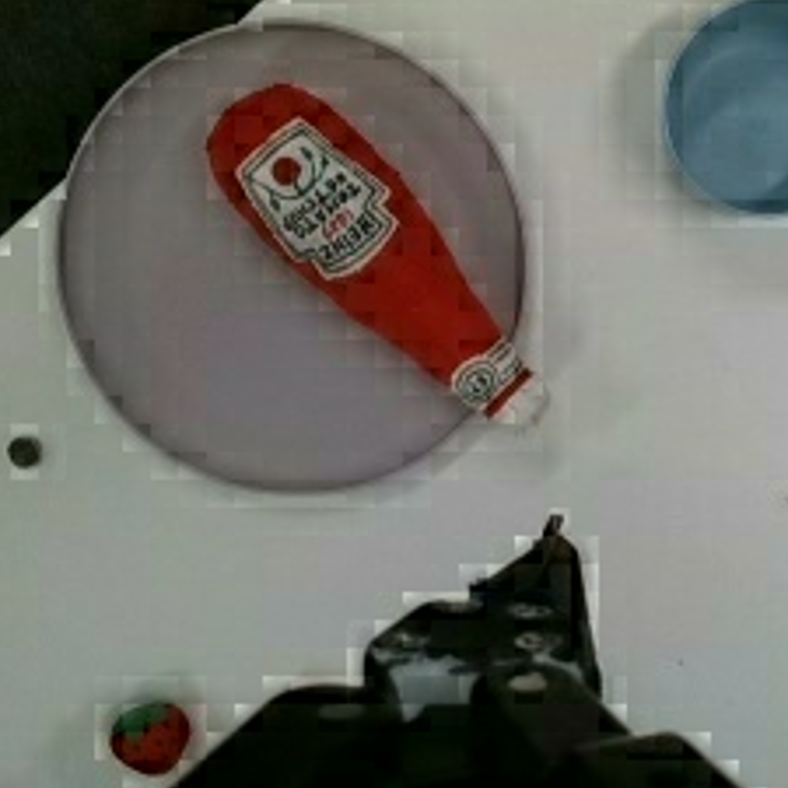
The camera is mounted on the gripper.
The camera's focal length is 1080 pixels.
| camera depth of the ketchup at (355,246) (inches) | 21 |
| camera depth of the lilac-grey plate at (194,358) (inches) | 23 |
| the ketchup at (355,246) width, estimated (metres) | 0.06 |
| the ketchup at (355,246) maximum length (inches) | 9 |
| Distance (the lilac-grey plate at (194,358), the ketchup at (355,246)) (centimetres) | 11 |
